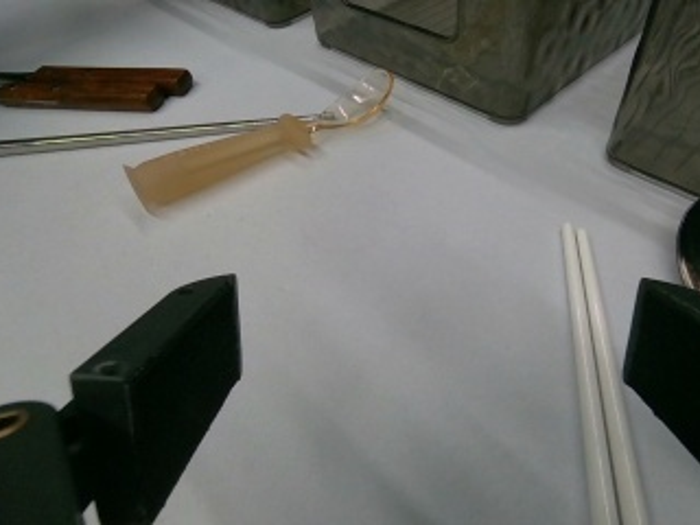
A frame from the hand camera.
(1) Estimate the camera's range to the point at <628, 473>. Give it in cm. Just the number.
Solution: 11.6
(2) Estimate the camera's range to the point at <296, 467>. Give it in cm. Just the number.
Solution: 13.2
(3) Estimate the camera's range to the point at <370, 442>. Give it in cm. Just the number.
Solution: 13.3
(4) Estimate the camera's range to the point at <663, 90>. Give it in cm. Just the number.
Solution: 16.3
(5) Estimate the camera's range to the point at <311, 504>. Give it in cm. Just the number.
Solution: 12.5
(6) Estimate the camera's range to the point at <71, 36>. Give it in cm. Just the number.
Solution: 35.2
